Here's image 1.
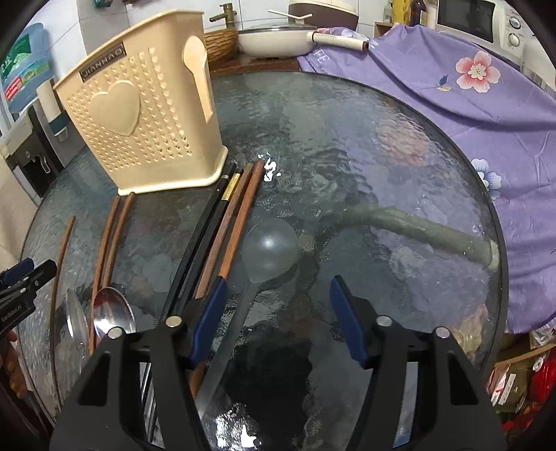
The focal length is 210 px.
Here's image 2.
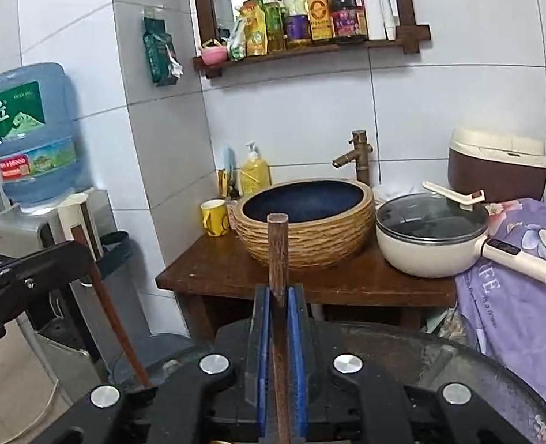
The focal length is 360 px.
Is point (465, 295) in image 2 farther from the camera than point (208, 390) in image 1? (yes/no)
yes
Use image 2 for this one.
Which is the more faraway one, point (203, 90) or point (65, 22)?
point (203, 90)
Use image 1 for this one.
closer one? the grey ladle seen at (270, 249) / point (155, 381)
point (155, 381)
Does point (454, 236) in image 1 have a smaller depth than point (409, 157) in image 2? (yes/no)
yes
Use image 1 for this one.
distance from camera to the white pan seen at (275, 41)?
roughly 19.5 inches
